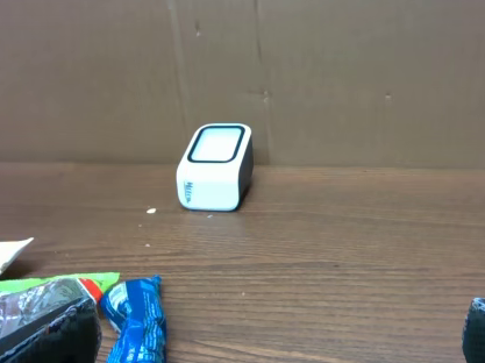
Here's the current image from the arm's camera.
The gap between the jaw tips and the white rounded-square plastic scanner is about 0.431 m.
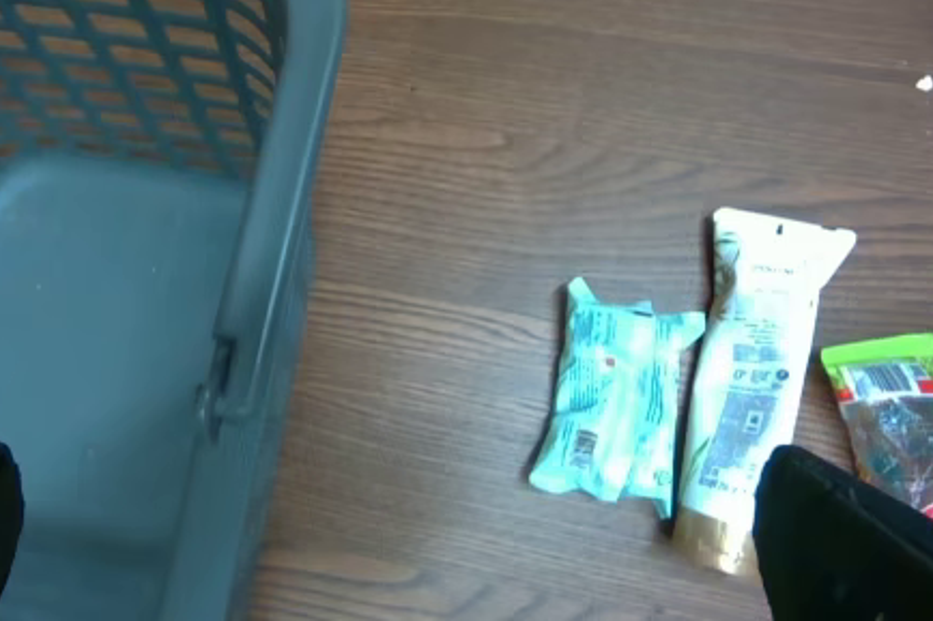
The gap between the jaw tips and the grey plastic lattice basket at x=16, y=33 is about 0.307 m.
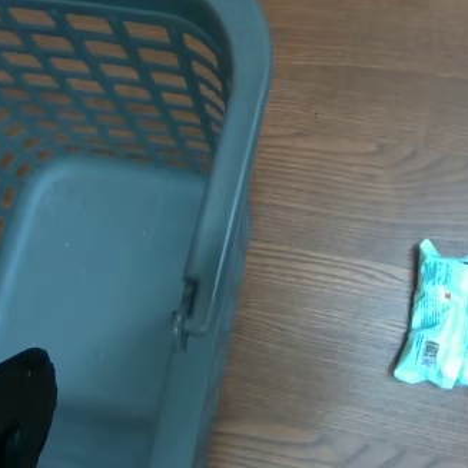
The gap between the jaw tips and the grey plastic lattice basket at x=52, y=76 is about 0.307 m.
